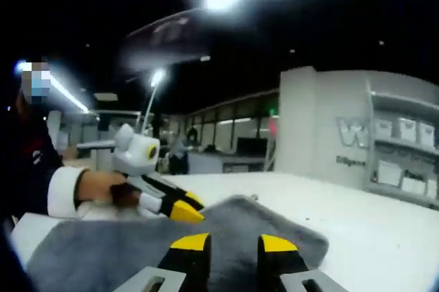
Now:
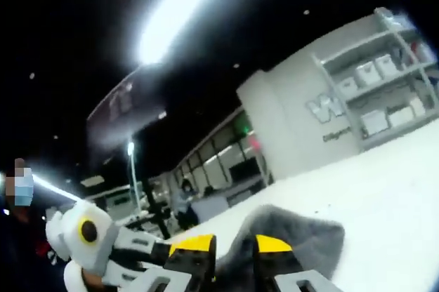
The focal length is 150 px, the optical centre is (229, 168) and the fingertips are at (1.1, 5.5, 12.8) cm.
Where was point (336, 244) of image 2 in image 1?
[317, 259]
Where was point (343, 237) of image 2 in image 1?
[325, 253]
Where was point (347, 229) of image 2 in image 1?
[330, 248]
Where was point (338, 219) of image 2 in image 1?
[326, 234]
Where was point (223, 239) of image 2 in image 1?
[206, 199]
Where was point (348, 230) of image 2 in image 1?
[330, 249]
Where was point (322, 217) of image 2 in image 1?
[311, 227]
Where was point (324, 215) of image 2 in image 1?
[314, 226]
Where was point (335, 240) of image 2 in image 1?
[318, 252]
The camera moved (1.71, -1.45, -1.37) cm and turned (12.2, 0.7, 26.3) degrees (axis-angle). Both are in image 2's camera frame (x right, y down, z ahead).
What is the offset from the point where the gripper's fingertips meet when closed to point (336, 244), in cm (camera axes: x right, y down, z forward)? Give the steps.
Match in image 1: (317, 259)
Lens distortion: significant, but it mostly cancels in the depth
With the camera's turn undone = (317, 259) rotated by (-12.2, -0.7, -26.3) degrees = (369, 249)
Disparity in x = 369 - 336 = 33 px
Pixels from centre = 369 - 229 = 140 px
Depth = (focal length * move right - pixels from centre * move ahead) / disparity = (150 * 1.71 - 140 * (-1.37)) / 33 = (256.5 - (-191.8)) / 33 = 448.3 / 33 = 13.6 cm
Right of the camera ≈ 13.8 cm
Down from the camera ≈ 9.9 cm
Offset = (right, down, depth) - fingertips = (13.8, 9.9, 13.6) - (1.1, 5.5, 12.8) = (12.7, 4.4, 0.8) cm
Between the fingers? no
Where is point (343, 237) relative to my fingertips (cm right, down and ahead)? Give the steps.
Match in image 1: (325, 253)
Lens distortion: too large to triangulate
Estimated depth ≈ 14.3 cm
Right of the camera ≈ 15.6 cm
Down from the camera ≈ 9.5 cm
Offset = (right, down, depth) - fingertips = (15.6, 9.5, 14.3) - (1.1, 5.5, 12.8) = (14.5, 4.0, 1.5) cm
Between the fingers? no
